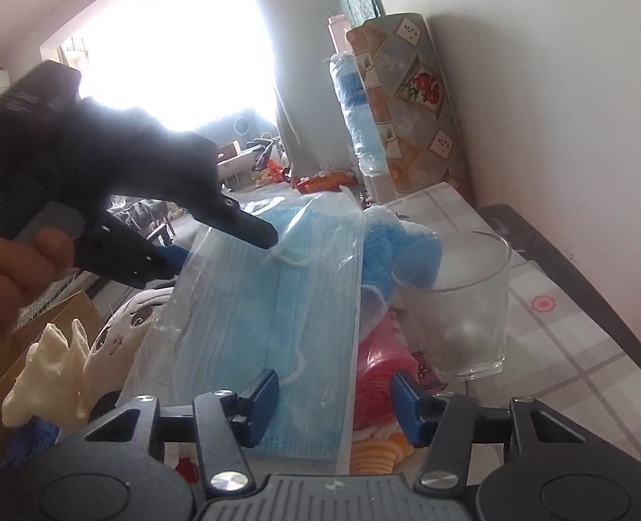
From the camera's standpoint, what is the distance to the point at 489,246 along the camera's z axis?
208 mm

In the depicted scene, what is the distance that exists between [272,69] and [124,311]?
2.613 m

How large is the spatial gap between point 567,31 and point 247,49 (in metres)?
3.609

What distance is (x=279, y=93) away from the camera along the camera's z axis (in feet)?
8.075

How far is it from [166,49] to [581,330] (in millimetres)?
4107

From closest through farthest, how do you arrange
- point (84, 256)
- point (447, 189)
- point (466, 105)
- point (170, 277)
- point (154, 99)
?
point (84, 256) < point (170, 277) < point (447, 189) < point (466, 105) < point (154, 99)

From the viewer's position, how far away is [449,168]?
32.59 inches

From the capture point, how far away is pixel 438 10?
0.655 meters

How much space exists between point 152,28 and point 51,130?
4.065m

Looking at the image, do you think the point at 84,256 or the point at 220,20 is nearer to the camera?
the point at 84,256

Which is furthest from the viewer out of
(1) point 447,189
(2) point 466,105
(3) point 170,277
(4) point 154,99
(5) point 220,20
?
(4) point 154,99

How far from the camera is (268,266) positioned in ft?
0.647

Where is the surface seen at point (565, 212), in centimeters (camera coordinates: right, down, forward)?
(38.0, -8.4, 46.7)

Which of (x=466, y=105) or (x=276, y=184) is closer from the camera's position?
(x=466, y=105)

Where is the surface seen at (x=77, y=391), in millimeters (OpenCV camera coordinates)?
(-191, 96, 220)

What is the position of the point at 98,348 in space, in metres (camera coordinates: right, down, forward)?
(-0.158, 0.058, 0.215)

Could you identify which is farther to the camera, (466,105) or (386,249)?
(466,105)

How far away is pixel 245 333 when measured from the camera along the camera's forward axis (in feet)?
0.564

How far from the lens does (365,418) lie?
19.0 cm

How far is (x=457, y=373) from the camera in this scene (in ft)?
0.700

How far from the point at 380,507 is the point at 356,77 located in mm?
1109

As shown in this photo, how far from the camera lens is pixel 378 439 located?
7.15 inches

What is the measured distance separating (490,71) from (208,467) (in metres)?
0.718
